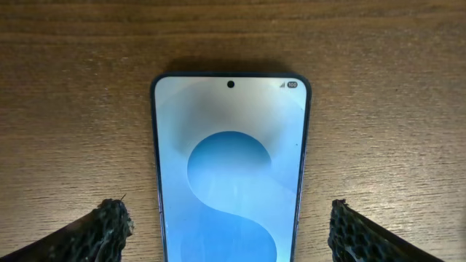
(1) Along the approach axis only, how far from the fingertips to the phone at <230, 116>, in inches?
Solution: 1.5 in
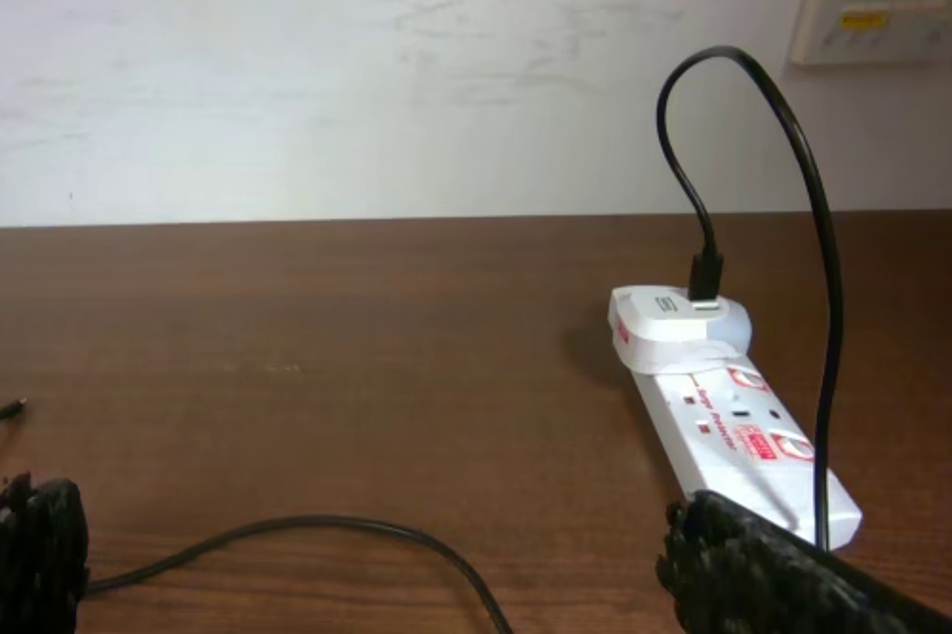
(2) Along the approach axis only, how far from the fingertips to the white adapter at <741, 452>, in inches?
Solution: 6.6 in
